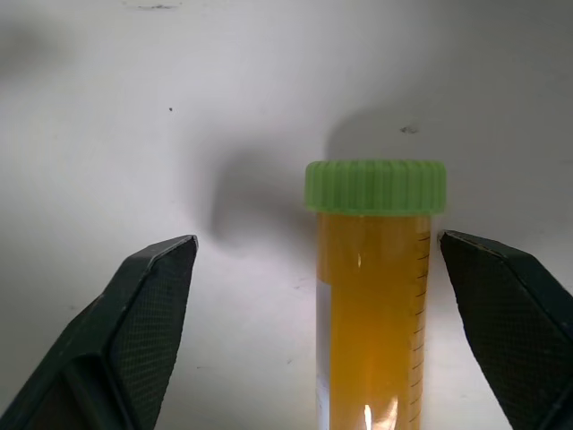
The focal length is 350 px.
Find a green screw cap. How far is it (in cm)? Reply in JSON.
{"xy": [353, 187], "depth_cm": 8.1}
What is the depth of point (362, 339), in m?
0.086
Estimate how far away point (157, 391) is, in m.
0.071
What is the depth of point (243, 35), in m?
0.111
